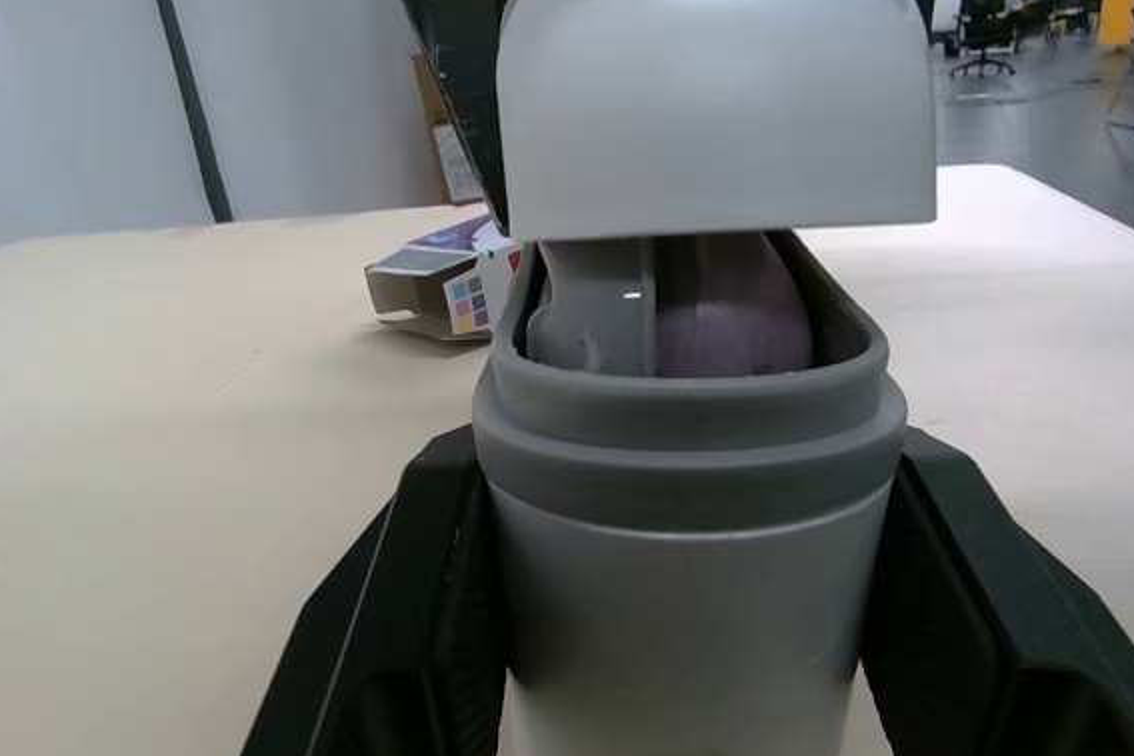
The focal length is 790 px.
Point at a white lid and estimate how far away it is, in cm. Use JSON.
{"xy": [709, 75], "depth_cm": 6.2}
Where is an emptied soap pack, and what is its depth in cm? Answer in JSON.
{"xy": [443, 287], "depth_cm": 31.8}
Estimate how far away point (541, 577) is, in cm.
7.2
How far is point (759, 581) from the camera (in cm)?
6.7
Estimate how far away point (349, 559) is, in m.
0.069
